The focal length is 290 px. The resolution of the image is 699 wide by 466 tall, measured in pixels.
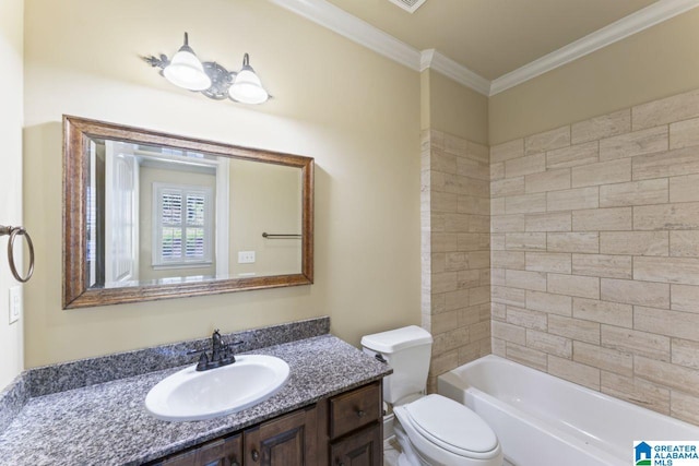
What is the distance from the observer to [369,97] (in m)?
1.98

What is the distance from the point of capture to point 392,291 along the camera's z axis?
206cm

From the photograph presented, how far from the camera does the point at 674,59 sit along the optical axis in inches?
68.0

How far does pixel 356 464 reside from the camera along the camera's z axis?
3.97 ft

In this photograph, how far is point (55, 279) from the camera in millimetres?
1108

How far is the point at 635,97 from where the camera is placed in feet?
6.15

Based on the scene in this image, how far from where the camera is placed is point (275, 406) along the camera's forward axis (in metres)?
1.00

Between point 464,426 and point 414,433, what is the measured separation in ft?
0.86

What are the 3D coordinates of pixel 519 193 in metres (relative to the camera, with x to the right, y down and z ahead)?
(1.44, -0.33, 2.45)

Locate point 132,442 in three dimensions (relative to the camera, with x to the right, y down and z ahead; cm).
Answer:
(-62, 60, 82)

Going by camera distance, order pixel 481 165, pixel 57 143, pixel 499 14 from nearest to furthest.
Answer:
1. pixel 57 143
2. pixel 499 14
3. pixel 481 165

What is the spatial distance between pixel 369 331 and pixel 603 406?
5.33ft

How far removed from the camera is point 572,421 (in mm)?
2045

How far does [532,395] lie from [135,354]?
2685mm

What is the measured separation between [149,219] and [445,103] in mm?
2180

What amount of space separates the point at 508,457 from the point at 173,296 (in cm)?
209

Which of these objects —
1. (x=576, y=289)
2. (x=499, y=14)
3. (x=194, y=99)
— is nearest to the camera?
(x=194, y=99)

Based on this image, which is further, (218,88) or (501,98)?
(501,98)

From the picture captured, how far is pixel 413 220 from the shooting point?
219cm

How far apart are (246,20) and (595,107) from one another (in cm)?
235

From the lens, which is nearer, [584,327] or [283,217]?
[283,217]

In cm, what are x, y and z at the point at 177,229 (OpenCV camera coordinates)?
(-80, -2, 135)

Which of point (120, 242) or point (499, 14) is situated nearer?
point (120, 242)
